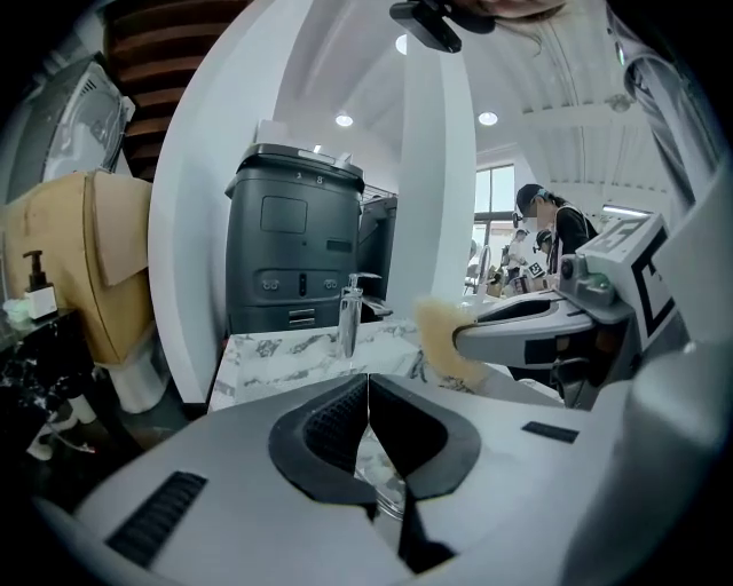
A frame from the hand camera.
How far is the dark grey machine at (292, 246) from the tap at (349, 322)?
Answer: 41.4 cm
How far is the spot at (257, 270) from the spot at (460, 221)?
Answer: 74.7 cm
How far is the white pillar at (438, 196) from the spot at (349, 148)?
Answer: 423.1 cm
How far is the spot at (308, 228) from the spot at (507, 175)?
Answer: 591.3 cm
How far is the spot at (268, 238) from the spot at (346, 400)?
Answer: 61.2 cm
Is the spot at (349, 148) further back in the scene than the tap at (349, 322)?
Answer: yes
